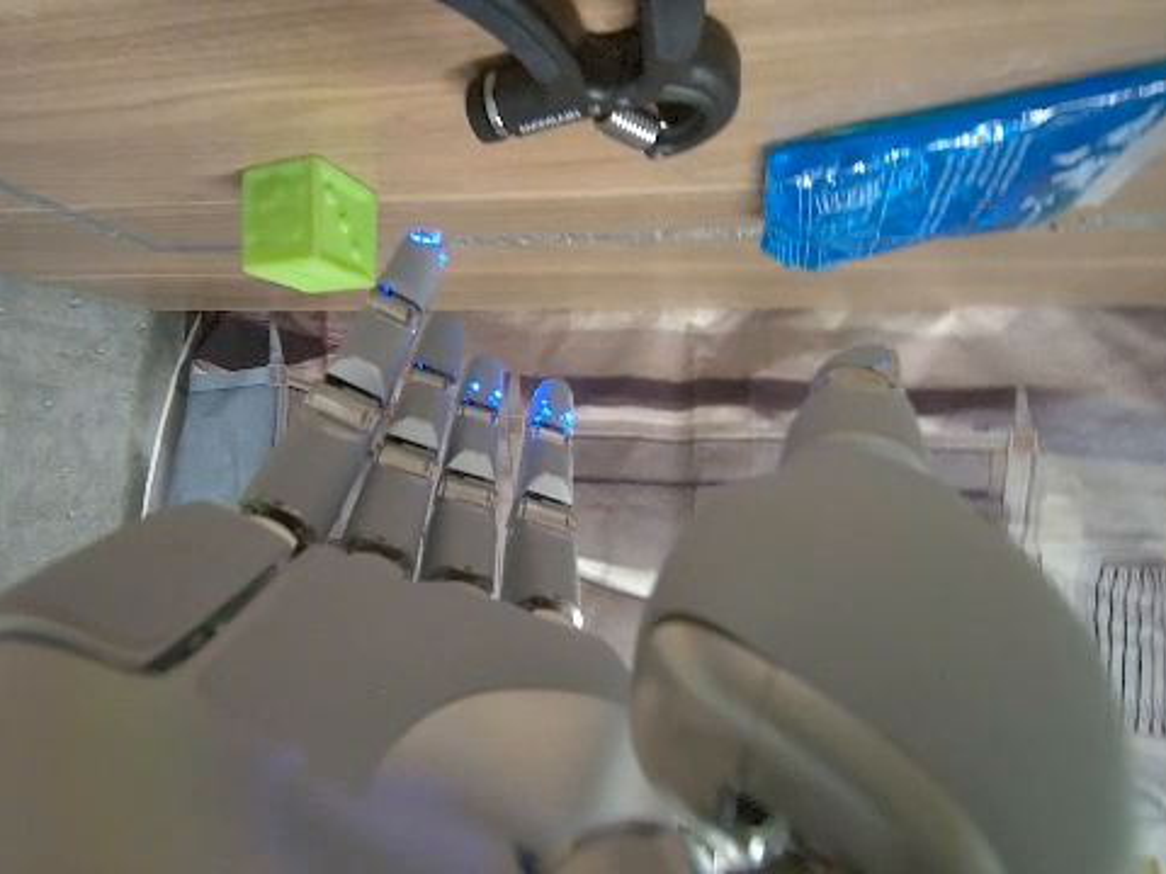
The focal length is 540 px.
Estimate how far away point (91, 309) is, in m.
0.657
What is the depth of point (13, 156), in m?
0.299
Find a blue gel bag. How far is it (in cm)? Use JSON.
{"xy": [989, 151], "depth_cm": 23.9}
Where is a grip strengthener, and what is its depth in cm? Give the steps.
Position in the image: (598, 91)
Edges: (472, 80), (739, 80)
Size in the image = 739 - 472 = 267 px
Real size ≈ 9.8 cm
Distance from the camera = focal length * real size / size in the image = 540 * 9.8 / 267 = 19.8 cm
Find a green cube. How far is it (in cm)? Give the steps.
Position in the image: (312, 222)
Edges: (241, 224), (375, 224)
Size in the image = 375 - 241 = 134 px
Real size ≈ 7.4 cm
Distance from the camera = focal length * real size / size in the image = 540 * 7.4 / 134 = 29.8 cm
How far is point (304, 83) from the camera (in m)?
0.226
